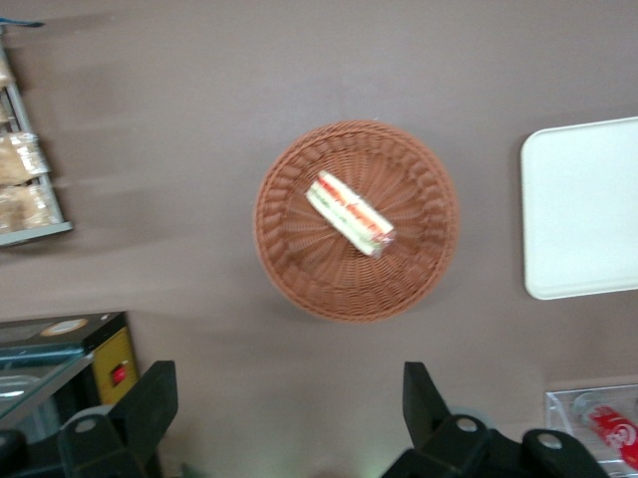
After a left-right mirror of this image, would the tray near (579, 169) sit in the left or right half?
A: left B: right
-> A
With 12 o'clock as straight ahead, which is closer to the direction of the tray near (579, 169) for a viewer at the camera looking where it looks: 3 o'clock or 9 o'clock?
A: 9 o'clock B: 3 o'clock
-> B
